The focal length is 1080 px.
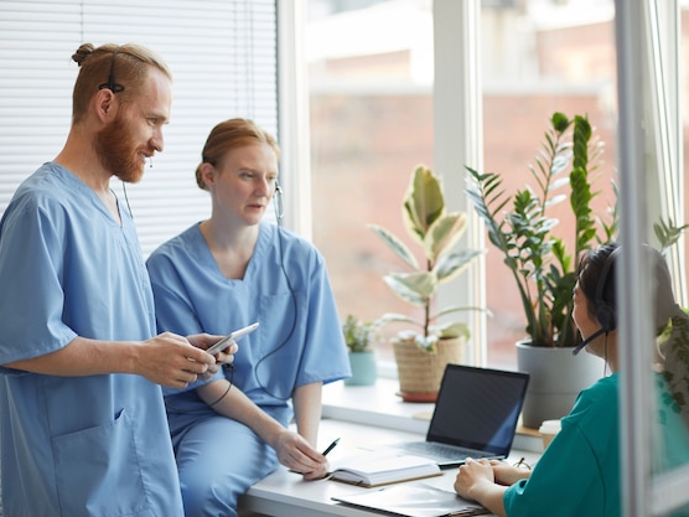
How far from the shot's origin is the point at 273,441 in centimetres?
255

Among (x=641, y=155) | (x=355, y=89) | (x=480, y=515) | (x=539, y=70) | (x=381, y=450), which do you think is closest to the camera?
(x=641, y=155)

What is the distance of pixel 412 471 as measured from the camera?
2388 mm

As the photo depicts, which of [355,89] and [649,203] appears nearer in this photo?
[649,203]

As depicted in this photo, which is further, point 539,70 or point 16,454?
point 539,70

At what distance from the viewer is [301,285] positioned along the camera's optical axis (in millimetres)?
2772

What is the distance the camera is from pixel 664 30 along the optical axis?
1628 mm

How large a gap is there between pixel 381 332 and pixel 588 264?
4.98 ft

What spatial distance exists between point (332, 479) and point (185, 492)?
33cm

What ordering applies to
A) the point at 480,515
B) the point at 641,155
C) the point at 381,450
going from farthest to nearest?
the point at 381,450 → the point at 480,515 → the point at 641,155

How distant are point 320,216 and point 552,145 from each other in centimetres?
118

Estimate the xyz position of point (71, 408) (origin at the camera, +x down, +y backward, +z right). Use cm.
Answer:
(30, -214, -54)

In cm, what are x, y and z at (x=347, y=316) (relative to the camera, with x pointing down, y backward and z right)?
(18, -337, 1)

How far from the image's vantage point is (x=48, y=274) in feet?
6.71

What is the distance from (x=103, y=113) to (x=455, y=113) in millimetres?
1279

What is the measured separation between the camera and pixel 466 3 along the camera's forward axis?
10.3ft

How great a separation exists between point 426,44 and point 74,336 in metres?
1.71

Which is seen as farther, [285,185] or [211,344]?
[285,185]

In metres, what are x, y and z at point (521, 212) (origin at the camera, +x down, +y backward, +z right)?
(-0.11, -2.68, 0.44)

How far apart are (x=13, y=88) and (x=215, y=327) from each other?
851 millimetres

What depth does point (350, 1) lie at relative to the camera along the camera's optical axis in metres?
3.58

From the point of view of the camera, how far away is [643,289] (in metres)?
1.23

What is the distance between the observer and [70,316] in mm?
2142
